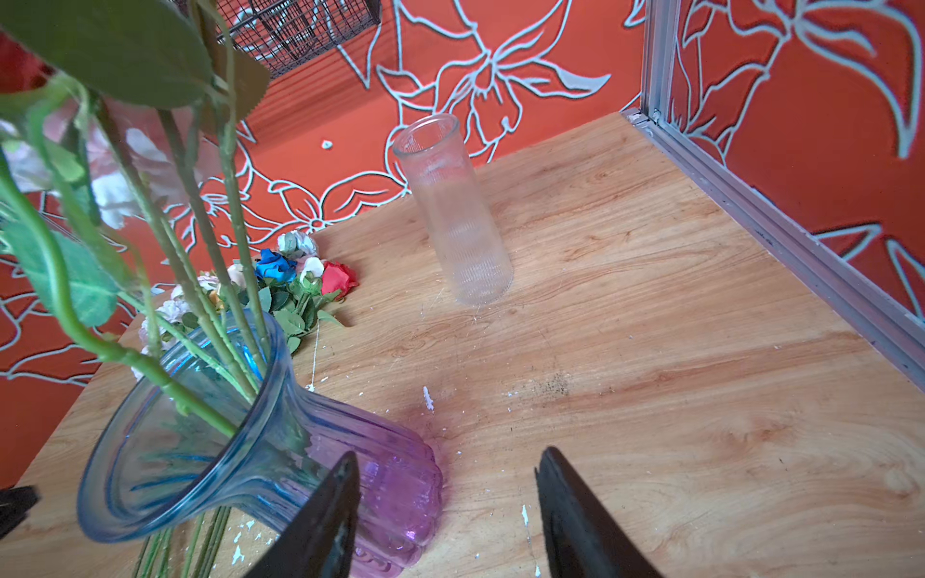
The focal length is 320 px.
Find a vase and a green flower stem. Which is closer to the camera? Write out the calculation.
Vase: pixel (165, 470), depth: about 16.0 cm
Green flower stem: pixel (111, 352), depth: about 10.8 cm
Compare the depths: 10.8 < 16.0
Closer: green flower stem
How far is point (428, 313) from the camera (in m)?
0.43
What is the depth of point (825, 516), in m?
0.21
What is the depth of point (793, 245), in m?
0.33
